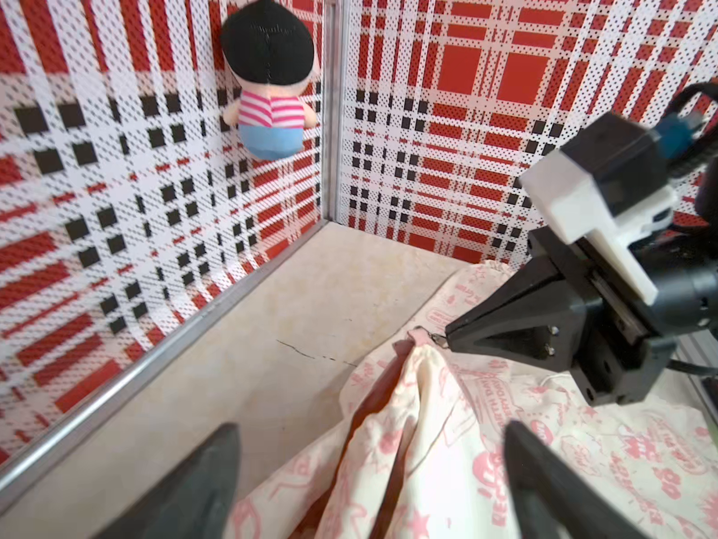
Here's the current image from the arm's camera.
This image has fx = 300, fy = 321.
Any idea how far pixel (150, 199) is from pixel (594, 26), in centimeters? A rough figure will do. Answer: 71cm
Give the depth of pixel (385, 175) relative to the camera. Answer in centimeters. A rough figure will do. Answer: 72cm
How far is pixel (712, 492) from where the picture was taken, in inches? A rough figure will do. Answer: 13in
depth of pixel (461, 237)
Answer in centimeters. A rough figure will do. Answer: 72cm
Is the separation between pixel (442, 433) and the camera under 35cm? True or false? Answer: true
